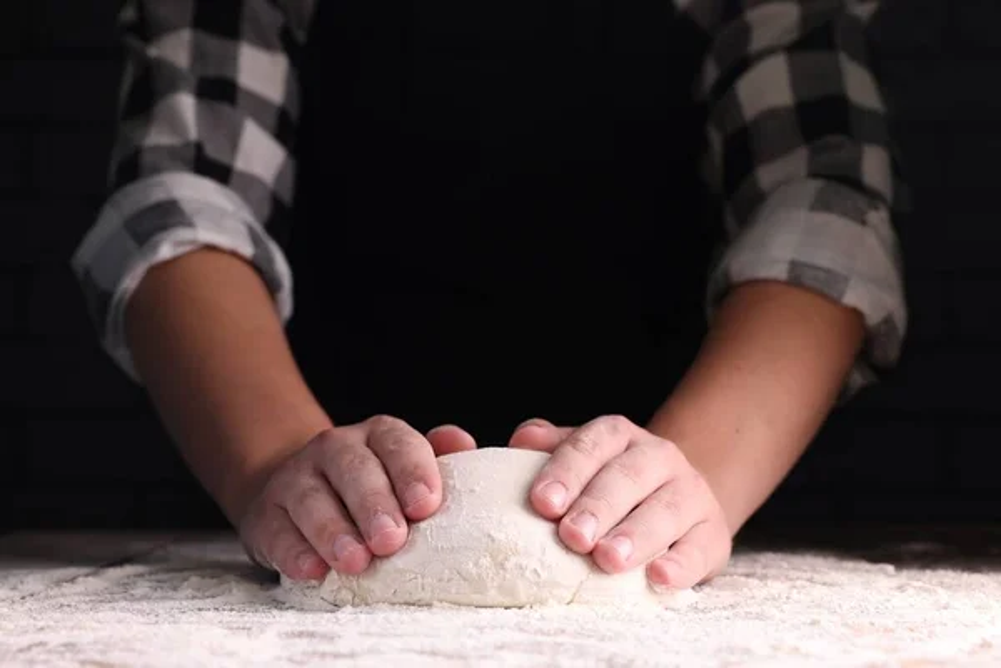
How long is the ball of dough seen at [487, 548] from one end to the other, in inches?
Approx. 7.3 inches.

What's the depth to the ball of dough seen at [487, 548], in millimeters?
Approx. 939 millimeters.

